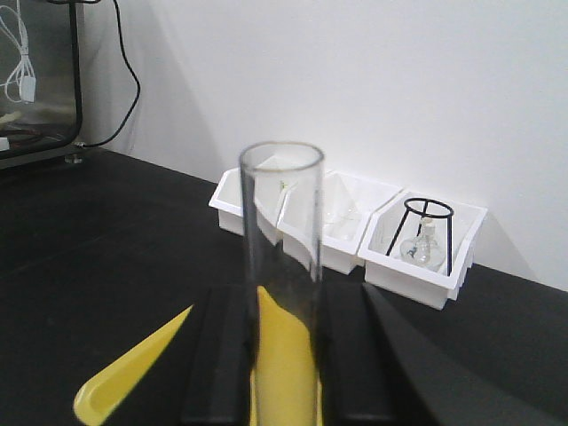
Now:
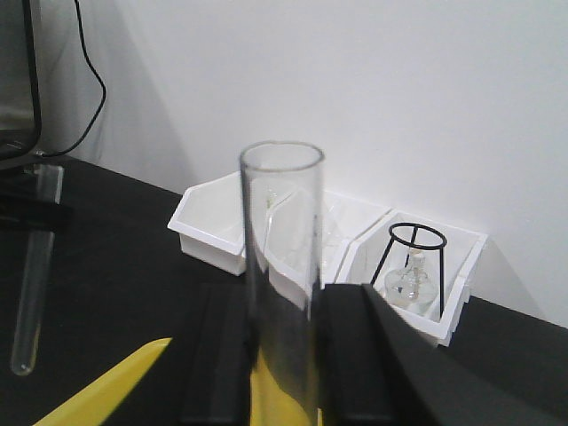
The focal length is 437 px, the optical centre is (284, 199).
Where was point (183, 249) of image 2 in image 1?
[221, 225]
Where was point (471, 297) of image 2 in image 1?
[474, 264]
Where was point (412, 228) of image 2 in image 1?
[423, 202]
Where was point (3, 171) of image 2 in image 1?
[48, 160]
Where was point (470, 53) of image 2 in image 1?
[473, 52]
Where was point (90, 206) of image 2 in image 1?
[132, 190]
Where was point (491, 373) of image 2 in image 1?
[491, 319]
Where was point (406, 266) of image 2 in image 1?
[419, 235]
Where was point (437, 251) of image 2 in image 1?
[446, 220]
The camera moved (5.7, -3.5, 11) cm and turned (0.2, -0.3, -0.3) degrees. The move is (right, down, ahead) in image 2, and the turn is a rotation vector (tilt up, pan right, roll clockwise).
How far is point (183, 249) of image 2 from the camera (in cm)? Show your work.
Same point in image 1: (221, 225)
Lens distortion: small
With the camera's turn undone = (221, 225) rotated by (-0.2, 0.3, 0.3) degrees = (223, 226)
Disparity in x = 223 − 183 = 40 px
Pixels from centre = 223 − 284 = -61 px
Depth = (focal length × move right − pixels from centre × move ahead) / disparity = (437 × 5.7 − (-61) × 11) / 40 = (2490.9 − (-671)) / 40 = 3161.9 / 40 = 79.0 cm
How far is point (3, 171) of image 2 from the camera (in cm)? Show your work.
Same point in image 1: (48, 160)
Lens distortion: small
With the camera's turn undone = (48, 160) rotated by (-0.2, 0.3, 0.3) degrees = (51, 160)
Disparity in x = 51 − 3 = 48 px
Pixels from centre = 51 − 284 = -233 px
Depth = (focal length × move right − pixels from centre × move ahead) / disparity = (437 × 5.7 − (-233) × 11) / 48 = (2490.9 − (-2563)) / 48 = 5053.9 / 48 = 105.3 cm
